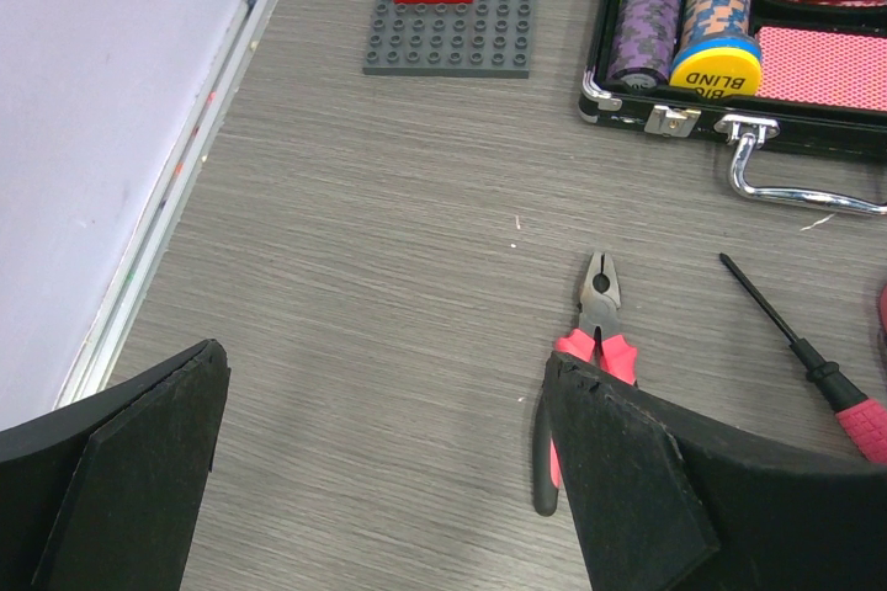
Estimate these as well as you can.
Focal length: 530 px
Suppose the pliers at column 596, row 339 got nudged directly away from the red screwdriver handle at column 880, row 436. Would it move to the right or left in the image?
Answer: left
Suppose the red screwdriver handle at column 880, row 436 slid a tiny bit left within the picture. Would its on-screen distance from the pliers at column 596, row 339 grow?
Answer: no
